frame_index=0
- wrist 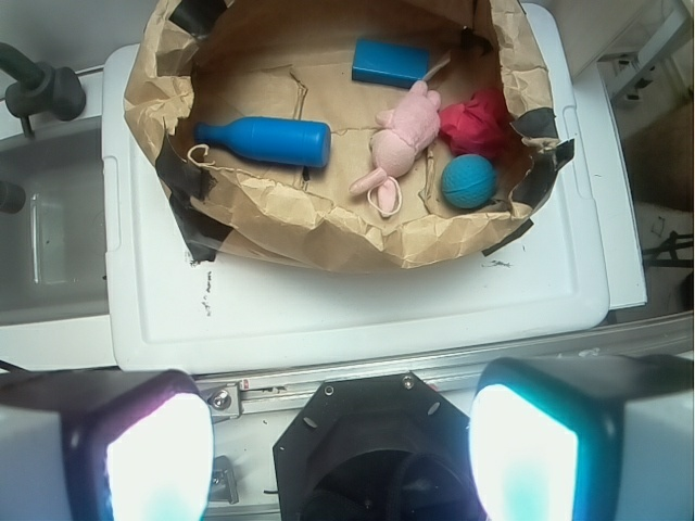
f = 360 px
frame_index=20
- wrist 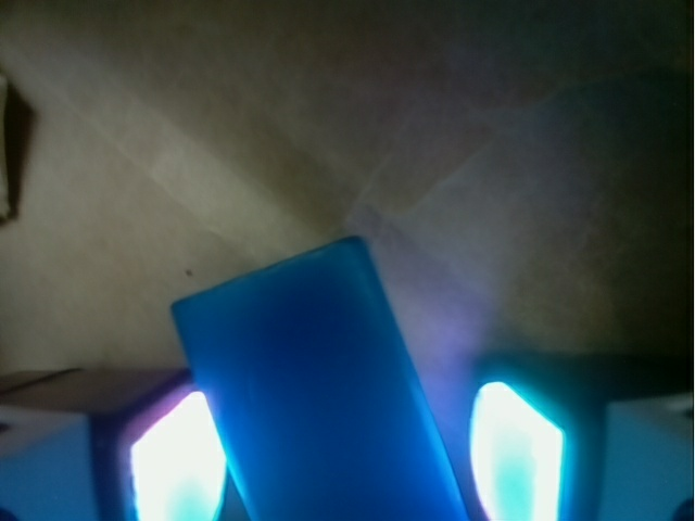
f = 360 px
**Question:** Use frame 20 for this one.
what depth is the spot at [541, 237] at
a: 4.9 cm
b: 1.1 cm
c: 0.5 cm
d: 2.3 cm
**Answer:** a

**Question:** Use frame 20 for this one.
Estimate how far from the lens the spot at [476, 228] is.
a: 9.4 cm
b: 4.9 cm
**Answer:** b

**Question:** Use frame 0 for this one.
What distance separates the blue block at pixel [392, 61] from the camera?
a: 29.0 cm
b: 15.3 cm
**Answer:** a

